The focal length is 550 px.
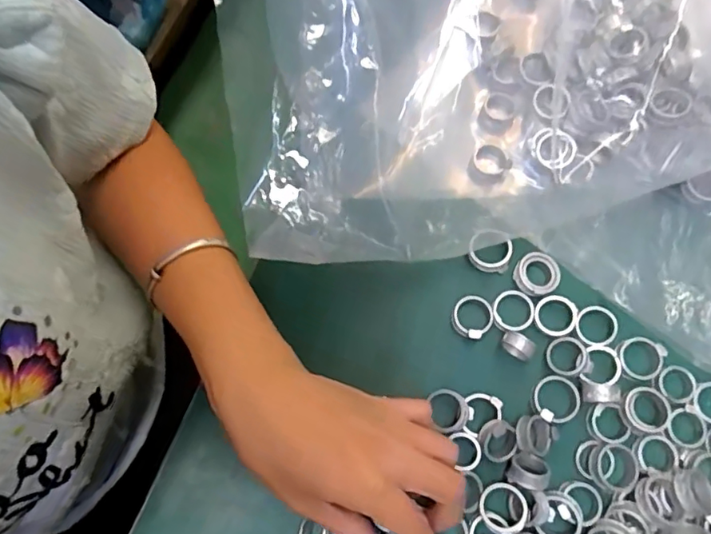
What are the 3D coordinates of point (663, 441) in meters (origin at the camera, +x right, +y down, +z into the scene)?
(0.183, 0.104, 0.326)

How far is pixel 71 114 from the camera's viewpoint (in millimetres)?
293

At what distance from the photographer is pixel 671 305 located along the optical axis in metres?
0.348

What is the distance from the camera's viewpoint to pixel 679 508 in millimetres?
304

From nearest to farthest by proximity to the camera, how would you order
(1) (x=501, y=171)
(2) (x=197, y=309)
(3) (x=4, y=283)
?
(3) (x=4, y=283), (2) (x=197, y=309), (1) (x=501, y=171)

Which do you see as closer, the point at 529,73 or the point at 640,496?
the point at 640,496

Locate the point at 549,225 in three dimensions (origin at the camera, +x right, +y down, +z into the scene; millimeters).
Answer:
(130, -28, 368)

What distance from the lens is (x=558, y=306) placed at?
0.351 meters

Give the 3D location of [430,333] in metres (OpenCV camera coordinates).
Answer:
(0.049, 0.044, 0.358)

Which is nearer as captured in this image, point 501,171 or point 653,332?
point 653,332

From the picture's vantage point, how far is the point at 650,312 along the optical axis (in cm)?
34.9

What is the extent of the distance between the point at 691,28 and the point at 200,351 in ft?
1.322

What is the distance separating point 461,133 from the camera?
389 mm

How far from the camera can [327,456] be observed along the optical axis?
25.9cm

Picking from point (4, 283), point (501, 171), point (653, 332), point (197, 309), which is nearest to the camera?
point (4, 283)

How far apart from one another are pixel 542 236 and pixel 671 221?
0.288 feet

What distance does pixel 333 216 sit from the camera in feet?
1.153

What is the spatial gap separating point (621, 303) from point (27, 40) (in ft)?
1.146

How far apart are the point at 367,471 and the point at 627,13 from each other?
14.03 inches

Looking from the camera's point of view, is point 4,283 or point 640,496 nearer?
point 4,283

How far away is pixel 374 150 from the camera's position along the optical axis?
37.1 centimetres

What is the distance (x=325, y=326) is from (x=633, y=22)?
0.987ft

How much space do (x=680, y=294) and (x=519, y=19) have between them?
9.09 inches
